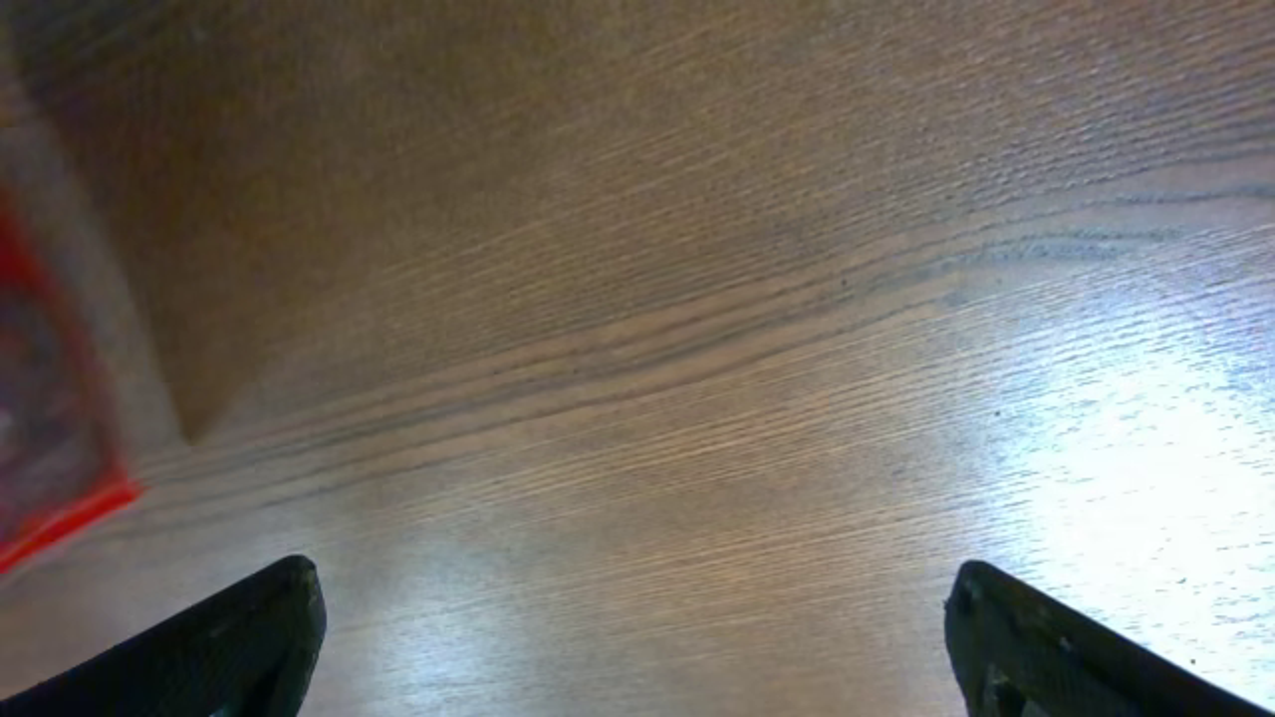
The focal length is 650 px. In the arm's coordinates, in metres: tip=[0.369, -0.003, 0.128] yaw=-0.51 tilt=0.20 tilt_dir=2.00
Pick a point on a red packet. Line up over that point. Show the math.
Red packet: pixel (64, 478)
Spot straight below the gripper: (697, 337)
Gap right in the picture ≈ -0.288 m
Gap up in the picture ≈ -0.083 m
Picture right, in the arm's axes = (cos(yaw), sin(yaw)) = (cos(-0.51), sin(-0.51)) = (0.873, -0.488)
Picture up, in the arm's axes = (-sin(yaw), cos(yaw)) = (0.488, 0.873)
Move = gap right · picture right + gap up · picture up = -0.288 · (0.873, -0.488) + (-0.083) · (0.488, 0.873) = (-0.292, 0.068) m
New position = tip + move = (0.369, -0.003) + (-0.292, 0.068) = (0.077, 0.065) m
Distance to move = √((-0.292)² + 0.068²) = 0.300 m
Lined up before moving (within 0.02 m)? 0.300 ≥ 0.02, so no
